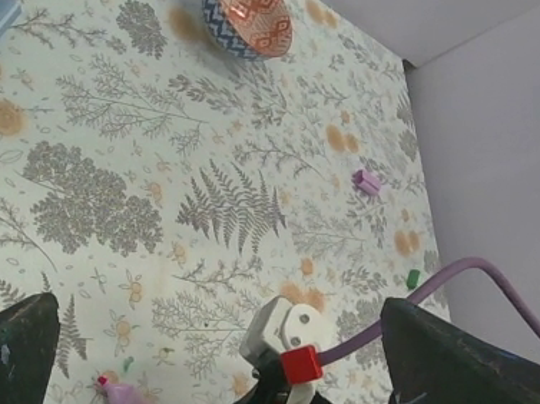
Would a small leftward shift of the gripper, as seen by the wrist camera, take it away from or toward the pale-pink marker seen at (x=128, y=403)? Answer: toward
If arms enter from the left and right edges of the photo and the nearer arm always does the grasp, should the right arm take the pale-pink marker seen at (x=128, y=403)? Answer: no
